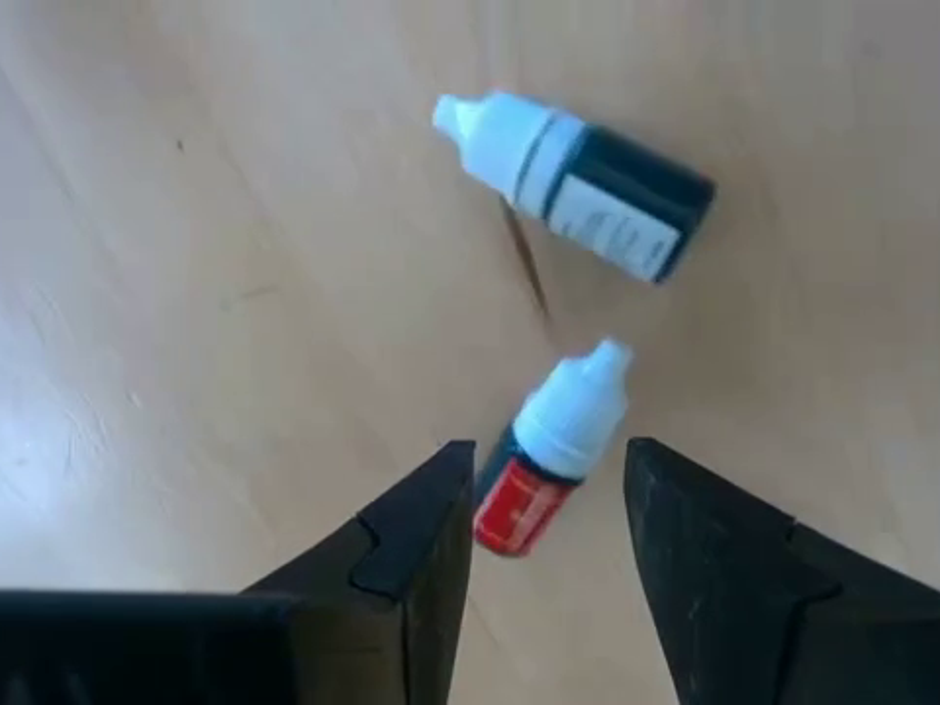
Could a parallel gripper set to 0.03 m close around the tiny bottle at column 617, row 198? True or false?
true
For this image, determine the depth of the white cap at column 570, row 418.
It's 0.121 m away.
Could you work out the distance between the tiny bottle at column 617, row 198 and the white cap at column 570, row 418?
They're about 0.041 m apart.
